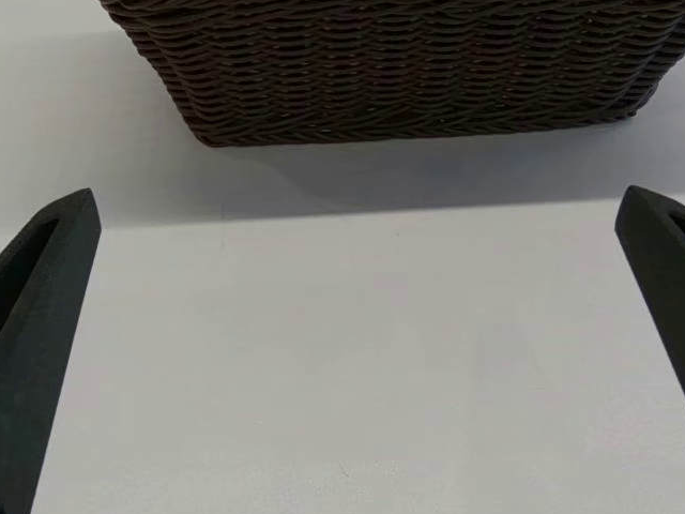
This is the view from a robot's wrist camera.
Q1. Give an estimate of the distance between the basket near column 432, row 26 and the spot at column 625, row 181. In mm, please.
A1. The distance is about 116 mm.

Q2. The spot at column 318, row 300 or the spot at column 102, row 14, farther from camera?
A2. The spot at column 102, row 14 sits farther back.

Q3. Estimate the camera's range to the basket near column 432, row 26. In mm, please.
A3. About 282 mm.

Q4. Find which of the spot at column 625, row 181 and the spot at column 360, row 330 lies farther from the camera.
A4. The spot at column 625, row 181.

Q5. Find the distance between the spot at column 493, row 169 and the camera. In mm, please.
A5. About 329 mm from the camera.

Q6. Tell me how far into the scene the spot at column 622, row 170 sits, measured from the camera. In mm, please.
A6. Looks like 326 mm.

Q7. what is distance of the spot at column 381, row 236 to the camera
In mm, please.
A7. Maybe 297 mm.

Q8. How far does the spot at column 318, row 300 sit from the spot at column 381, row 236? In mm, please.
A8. The distance is about 45 mm.

